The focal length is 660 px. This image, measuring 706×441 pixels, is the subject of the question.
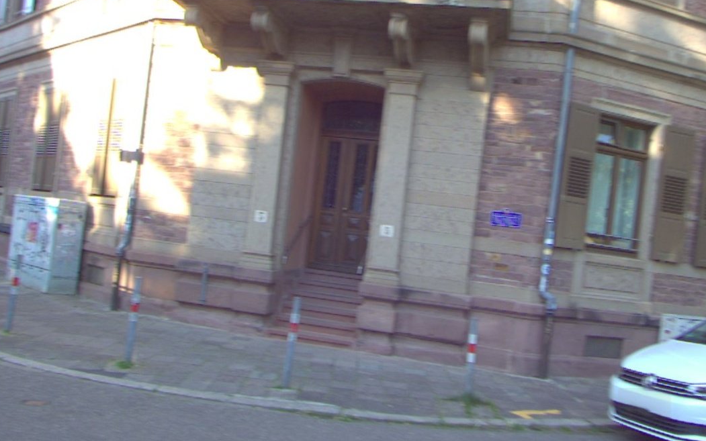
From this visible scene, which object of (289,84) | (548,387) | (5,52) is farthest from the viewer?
(5,52)

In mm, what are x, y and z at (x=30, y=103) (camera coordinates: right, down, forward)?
(-6922, -2404, 14690)

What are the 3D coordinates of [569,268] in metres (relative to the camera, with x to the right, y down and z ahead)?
(3.17, 0.67, 9.54)

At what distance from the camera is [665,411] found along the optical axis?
586cm

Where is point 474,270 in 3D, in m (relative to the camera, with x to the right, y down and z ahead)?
(1.78, 0.70, 9.56)

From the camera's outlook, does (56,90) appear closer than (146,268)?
No

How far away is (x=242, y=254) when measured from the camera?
33.6 feet

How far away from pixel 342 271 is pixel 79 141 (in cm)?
557

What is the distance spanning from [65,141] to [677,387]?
38.0ft

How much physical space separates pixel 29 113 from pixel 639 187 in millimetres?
12386

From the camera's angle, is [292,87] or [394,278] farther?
[292,87]

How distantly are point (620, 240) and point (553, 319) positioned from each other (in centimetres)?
229

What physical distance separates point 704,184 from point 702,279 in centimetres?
146

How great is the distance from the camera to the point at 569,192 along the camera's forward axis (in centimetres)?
942

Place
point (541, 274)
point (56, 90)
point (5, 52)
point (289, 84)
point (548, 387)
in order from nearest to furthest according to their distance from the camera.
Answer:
point (548, 387) → point (541, 274) → point (289, 84) → point (56, 90) → point (5, 52)

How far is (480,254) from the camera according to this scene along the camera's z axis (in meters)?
9.55

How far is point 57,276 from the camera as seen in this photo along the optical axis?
11.7 metres

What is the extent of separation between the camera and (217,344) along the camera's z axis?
29.8 ft

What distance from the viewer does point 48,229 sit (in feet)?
38.6

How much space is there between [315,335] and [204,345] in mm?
1711

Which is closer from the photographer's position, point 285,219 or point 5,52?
point 285,219

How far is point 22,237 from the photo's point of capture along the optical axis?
1256 centimetres

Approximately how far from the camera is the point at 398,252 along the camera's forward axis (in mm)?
9647
